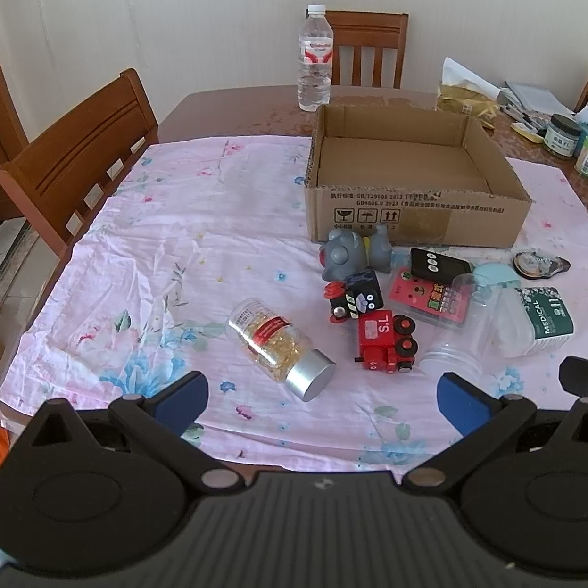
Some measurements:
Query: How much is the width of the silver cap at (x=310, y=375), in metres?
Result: about 0.036 metres
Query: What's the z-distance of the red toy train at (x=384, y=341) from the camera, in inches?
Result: about 11.2 inches
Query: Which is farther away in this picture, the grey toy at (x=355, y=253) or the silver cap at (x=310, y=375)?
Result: the grey toy
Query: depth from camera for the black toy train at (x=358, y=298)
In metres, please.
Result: about 0.295 metres
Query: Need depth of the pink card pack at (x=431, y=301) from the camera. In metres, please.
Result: about 0.333 metres
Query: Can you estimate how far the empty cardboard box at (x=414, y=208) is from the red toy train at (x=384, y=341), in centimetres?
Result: about 14.7 centimetres
